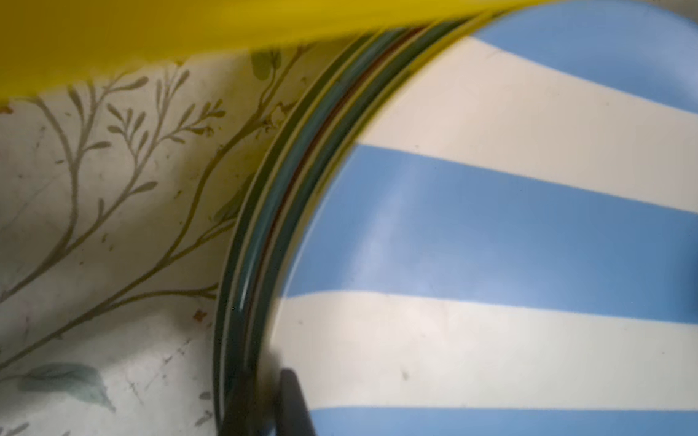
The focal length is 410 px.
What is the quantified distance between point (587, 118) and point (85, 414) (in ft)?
0.524

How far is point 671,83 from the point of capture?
0.138 m

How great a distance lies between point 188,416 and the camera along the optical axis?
0.429 ft

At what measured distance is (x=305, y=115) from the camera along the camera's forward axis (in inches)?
3.67

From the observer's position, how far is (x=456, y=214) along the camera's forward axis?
115 mm

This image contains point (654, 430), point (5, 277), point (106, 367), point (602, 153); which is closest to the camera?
point (5, 277)

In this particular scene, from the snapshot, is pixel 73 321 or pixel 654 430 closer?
pixel 73 321

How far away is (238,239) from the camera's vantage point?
0.094m

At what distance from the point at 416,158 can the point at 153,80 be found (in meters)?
0.071

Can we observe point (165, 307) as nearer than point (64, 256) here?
No

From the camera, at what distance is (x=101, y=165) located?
0.098m

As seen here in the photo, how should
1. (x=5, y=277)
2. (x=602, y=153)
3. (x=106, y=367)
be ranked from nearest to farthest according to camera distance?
(x=5, y=277) < (x=106, y=367) < (x=602, y=153)

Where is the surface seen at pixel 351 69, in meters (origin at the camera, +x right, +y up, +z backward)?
(0.000, 0.032, -0.095)

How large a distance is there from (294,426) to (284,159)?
0.049m

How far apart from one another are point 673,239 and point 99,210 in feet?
0.580

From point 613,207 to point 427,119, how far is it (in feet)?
0.243

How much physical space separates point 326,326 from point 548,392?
0.078 metres

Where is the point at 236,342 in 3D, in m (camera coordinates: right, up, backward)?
(-0.026, -0.026, -0.093)

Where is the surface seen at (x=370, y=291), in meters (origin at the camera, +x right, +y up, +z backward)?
(0.004, -0.016, -0.107)

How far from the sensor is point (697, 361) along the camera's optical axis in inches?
6.93

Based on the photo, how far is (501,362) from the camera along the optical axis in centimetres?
13.3

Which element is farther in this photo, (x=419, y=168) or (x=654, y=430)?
(x=654, y=430)

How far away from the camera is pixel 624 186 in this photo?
14.3 cm
